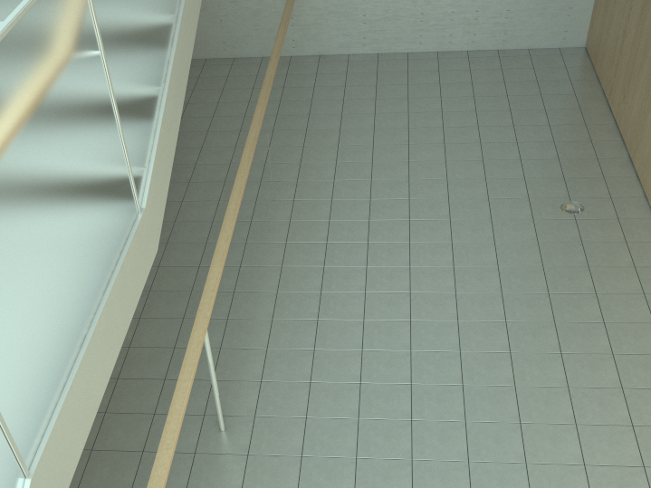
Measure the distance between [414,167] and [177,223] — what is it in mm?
2154

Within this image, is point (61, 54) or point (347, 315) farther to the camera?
point (347, 315)

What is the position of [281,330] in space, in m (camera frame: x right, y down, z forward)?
(-0.31, 0.59, 5.38)

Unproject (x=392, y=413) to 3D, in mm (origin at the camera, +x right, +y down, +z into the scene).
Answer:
(418, 1021, 4668)

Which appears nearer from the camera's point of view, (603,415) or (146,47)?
(146,47)

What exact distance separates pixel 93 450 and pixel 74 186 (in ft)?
7.47

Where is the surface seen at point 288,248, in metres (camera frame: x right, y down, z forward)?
(-0.29, 0.04, 6.24)

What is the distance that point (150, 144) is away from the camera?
3722 millimetres

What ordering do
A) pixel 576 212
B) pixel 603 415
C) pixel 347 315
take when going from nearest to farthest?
pixel 603 415 < pixel 347 315 < pixel 576 212

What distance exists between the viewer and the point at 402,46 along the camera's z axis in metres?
9.35

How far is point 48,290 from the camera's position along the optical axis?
2491mm

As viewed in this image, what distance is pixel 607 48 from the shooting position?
831cm

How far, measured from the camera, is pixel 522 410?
183 inches

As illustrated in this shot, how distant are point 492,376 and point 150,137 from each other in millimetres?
2570

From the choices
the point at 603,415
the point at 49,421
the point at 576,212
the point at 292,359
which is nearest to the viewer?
the point at 49,421

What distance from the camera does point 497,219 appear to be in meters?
6.46

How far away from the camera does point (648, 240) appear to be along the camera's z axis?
613cm

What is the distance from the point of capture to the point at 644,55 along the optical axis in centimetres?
710

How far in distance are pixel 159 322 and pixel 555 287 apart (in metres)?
2.84

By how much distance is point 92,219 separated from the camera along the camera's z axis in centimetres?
293

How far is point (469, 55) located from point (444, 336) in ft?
15.6

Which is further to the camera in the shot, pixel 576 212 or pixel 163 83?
pixel 576 212

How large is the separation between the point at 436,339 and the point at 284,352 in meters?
1.03
